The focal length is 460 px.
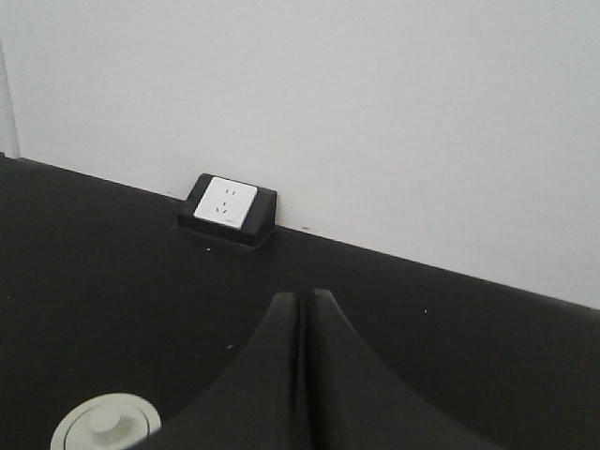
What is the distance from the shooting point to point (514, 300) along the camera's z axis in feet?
2.349

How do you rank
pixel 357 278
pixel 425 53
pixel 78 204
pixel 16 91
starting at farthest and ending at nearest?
1. pixel 16 91
2. pixel 78 204
3. pixel 357 278
4. pixel 425 53

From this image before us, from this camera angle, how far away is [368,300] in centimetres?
67.7

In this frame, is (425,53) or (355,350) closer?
(355,350)

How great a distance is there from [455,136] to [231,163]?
1.254 ft

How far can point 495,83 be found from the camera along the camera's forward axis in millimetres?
626

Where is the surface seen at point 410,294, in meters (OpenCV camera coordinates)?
(0.169, 0.128, 0.701)

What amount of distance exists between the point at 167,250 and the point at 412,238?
404 mm

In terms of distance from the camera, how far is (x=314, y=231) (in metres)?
0.828

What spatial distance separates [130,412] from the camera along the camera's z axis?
0.377 m

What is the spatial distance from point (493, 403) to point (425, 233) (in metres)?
0.292

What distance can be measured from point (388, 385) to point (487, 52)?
631mm

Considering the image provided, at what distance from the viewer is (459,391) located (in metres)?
0.546

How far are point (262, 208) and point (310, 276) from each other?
0.152m

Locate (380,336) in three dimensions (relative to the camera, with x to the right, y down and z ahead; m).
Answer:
(0.109, 0.168, 0.615)

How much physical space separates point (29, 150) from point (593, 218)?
104.6 cm

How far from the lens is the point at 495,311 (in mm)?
686

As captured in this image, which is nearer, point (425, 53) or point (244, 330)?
point (244, 330)

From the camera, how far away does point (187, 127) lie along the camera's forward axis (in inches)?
32.43

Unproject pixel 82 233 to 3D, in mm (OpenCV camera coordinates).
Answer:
(-351, 38, 753)

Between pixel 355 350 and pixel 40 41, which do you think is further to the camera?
pixel 40 41

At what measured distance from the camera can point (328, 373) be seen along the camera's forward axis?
0.084 metres

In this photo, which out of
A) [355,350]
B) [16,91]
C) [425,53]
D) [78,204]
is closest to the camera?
[355,350]
